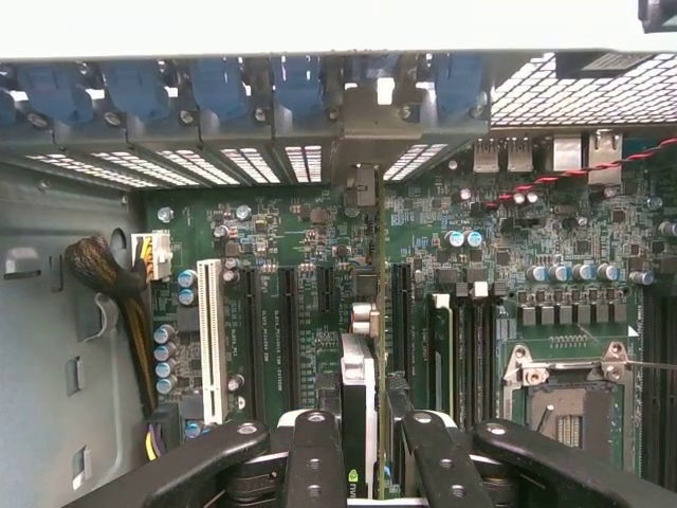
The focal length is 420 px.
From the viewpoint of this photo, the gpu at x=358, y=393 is 13 cm away.
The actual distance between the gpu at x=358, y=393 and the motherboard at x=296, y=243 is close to 11 cm.
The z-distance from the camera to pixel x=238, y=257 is 23 cm.
